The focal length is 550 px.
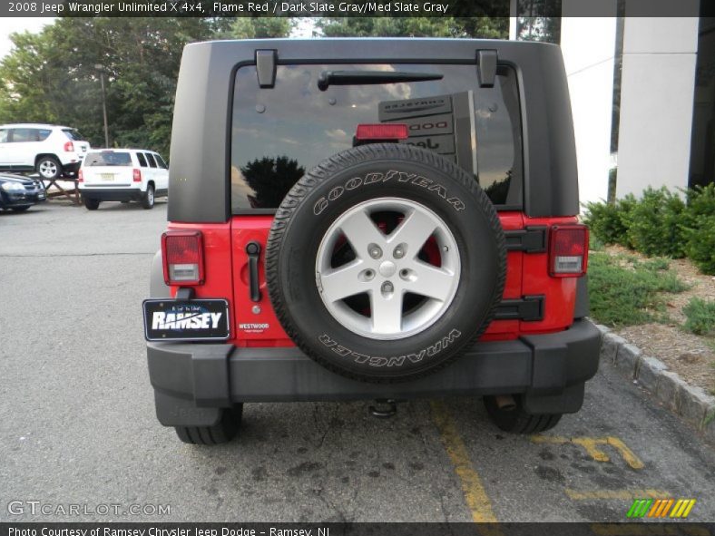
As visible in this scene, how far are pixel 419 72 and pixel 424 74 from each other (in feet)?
0.10

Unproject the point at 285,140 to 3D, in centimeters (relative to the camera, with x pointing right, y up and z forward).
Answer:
(-33, 59, 256)

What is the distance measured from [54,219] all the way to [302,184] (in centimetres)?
1574

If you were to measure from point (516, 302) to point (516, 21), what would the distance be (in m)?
11.6

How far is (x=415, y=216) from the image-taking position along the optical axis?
230 centimetres

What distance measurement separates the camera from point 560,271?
8.71 feet

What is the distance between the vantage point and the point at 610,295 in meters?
5.30

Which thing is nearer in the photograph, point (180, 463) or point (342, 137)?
point (342, 137)

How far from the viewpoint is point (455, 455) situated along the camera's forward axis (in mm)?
3091

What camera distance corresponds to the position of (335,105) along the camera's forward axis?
101 inches

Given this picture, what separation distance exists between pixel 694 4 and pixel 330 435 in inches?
312

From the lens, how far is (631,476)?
2.89 m

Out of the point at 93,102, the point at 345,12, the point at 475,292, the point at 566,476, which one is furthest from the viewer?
the point at 93,102

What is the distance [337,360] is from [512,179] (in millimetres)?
1198

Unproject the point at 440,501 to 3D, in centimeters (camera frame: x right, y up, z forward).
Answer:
(40, -113, 267)

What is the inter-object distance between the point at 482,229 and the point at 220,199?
3.87ft

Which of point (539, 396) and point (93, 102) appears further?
point (93, 102)

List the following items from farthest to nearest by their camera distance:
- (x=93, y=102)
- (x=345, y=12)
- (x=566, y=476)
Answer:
(x=93, y=102)
(x=345, y=12)
(x=566, y=476)

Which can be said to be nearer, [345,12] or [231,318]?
[231,318]

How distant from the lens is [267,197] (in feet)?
8.45

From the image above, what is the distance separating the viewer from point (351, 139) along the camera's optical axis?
2.57 metres

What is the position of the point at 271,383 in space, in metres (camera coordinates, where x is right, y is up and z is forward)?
(-0.39, -0.53, 2.53)

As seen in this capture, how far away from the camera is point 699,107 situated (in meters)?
9.42
